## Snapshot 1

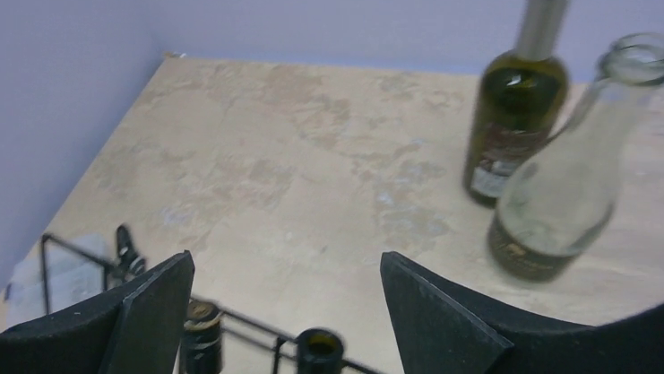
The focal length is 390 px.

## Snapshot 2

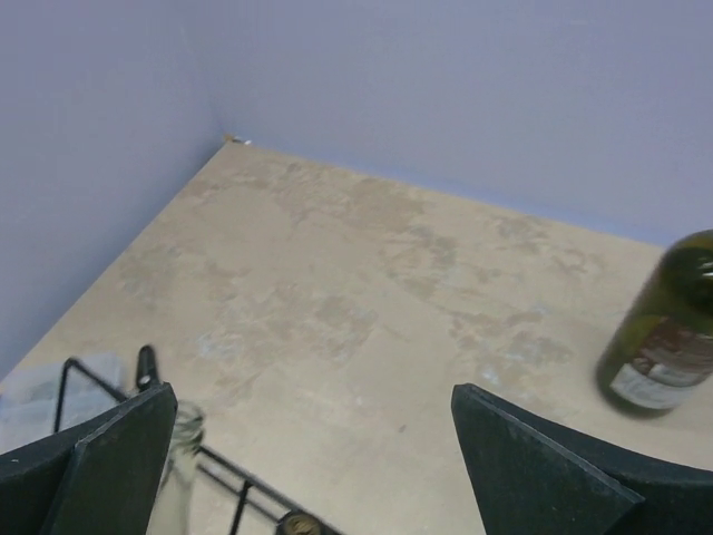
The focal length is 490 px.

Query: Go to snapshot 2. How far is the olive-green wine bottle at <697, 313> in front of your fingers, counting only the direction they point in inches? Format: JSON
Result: {"value_in": 5.4}
